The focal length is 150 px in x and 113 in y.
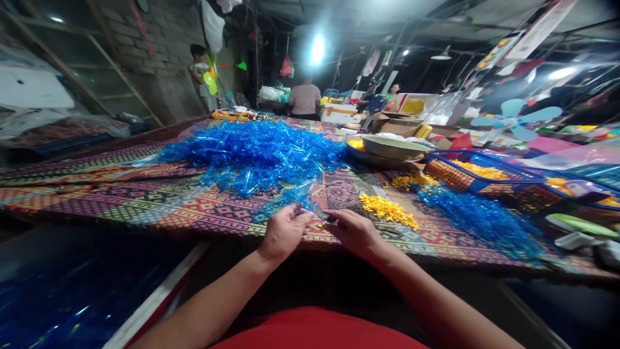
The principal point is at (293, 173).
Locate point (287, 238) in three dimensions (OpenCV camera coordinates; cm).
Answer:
(-0.9, 13.0, 23.2)

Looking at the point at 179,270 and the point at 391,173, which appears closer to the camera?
the point at 179,270

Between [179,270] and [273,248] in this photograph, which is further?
[179,270]

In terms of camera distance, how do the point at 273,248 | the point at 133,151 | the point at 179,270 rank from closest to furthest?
1. the point at 273,248
2. the point at 179,270
3. the point at 133,151

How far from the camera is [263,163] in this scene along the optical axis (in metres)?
0.566

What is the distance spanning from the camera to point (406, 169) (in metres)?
0.720

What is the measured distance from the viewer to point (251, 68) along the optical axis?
17.170 feet

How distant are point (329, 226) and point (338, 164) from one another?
0.437 meters

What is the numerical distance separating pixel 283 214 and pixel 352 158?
55.8cm

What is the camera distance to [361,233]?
245mm

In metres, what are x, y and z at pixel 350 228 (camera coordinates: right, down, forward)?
(0.096, 0.122, 0.259)

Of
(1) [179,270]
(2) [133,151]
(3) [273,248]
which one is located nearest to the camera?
(3) [273,248]

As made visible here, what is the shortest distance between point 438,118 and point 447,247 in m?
1.406

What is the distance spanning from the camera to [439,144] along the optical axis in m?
0.897

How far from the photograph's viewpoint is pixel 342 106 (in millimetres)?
2331

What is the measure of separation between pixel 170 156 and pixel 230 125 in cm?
25.8

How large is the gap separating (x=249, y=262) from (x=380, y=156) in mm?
614

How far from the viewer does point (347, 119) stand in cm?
236.1

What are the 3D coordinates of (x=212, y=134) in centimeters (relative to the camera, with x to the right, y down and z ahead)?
(-30.7, -20.0, 57.8)

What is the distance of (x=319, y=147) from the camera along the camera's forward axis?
0.683 metres

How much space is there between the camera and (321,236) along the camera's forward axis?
0.340 m

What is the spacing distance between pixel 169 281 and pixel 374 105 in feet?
4.658
